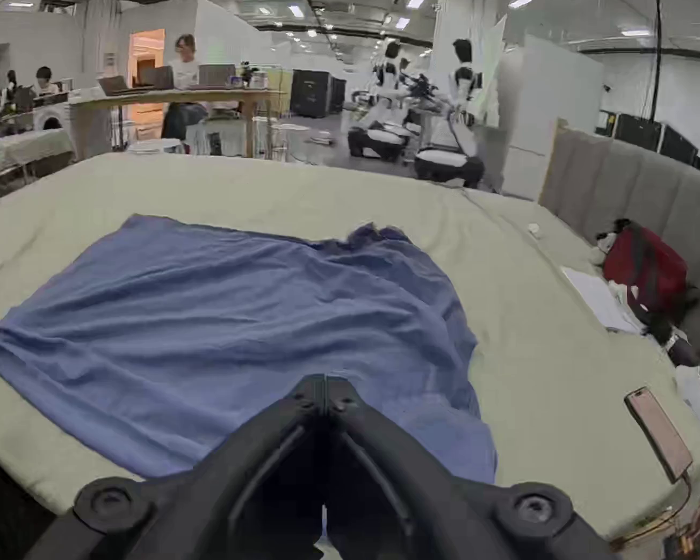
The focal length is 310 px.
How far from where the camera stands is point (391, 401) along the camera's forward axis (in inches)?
11.67

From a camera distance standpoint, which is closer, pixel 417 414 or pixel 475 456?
pixel 475 456

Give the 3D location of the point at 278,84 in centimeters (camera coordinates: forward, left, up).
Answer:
(667.1, 183.3, 504.0)

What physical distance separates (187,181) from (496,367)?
2.928 feet

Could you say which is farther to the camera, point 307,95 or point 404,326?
point 307,95

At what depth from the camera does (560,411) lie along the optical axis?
1.004 feet

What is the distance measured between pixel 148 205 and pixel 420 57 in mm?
8519

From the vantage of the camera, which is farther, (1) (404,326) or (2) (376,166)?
(2) (376,166)

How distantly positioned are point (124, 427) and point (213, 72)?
2391mm

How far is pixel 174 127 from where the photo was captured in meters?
2.17

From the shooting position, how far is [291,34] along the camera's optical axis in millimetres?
6422

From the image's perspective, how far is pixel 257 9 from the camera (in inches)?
229.42

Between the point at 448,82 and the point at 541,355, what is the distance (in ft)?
9.59

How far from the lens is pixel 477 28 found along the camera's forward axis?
4.03 m

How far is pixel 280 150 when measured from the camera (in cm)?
251.2

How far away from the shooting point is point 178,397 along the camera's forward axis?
0.25 meters

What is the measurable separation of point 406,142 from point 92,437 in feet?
13.81

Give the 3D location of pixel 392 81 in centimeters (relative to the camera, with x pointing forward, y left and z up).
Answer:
(307.2, -54.4, 231.2)

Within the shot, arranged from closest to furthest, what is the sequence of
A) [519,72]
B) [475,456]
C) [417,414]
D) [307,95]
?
[475,456], [417,414], [519,72], [307,95]

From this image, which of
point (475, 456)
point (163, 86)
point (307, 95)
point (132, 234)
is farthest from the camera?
point (307, 95)

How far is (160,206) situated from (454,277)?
2.173 feet

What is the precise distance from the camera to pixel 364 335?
1.178ft

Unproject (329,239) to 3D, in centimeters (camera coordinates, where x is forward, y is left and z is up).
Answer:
(54.3, 3.6, 7.3)
